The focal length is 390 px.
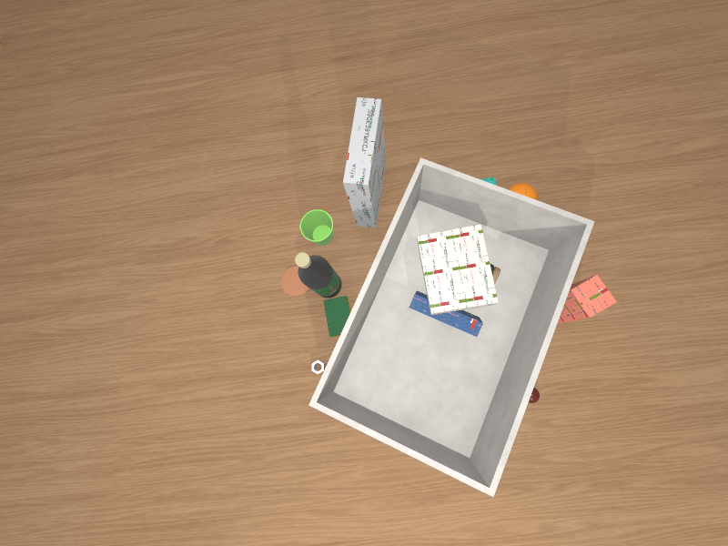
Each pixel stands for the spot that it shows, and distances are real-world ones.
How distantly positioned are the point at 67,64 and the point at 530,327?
65.46 inches

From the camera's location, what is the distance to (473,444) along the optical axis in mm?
971

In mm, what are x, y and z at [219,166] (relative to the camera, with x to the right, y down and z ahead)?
(-438, -322, 1188)

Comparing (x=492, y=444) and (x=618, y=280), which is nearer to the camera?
(x=492, y=444)

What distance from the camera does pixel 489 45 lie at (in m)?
1.19

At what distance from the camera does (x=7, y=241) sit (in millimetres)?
1200

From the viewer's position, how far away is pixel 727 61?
111.5cm

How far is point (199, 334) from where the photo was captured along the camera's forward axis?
1090 mm

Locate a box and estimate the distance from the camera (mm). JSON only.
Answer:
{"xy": [449, 317], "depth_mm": 951}

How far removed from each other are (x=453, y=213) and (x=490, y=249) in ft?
0.47

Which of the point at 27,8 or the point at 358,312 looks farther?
the point at 27,8

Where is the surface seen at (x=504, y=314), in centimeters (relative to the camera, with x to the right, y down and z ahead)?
(36.9, 10.9, 102.7)

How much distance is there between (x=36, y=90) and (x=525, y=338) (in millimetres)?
1700

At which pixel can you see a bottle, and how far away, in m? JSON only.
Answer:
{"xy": [318, 275], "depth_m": 0.867}

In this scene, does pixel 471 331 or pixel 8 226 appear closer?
pixel 471 331

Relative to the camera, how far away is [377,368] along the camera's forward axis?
3.371 feet

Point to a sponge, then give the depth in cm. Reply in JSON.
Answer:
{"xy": [337, 314], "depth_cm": 103.4}

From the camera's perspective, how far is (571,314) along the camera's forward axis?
0.90m

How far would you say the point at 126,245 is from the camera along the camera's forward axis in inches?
45.80

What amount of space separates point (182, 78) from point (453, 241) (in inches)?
40.41
